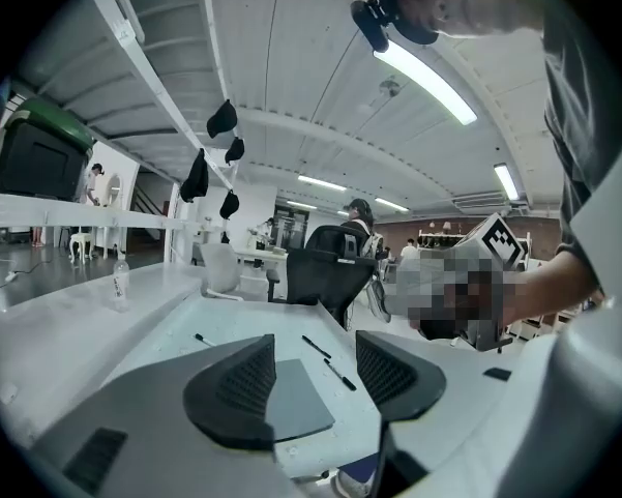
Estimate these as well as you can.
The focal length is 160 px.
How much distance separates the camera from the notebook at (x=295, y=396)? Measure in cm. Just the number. 27.7
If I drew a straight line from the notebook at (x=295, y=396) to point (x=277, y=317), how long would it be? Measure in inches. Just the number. 15.9
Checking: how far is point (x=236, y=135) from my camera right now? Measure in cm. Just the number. 114.4
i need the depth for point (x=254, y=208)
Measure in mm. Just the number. 4682
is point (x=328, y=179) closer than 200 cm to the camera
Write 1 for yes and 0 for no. 0
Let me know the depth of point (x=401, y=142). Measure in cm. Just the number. 210.4
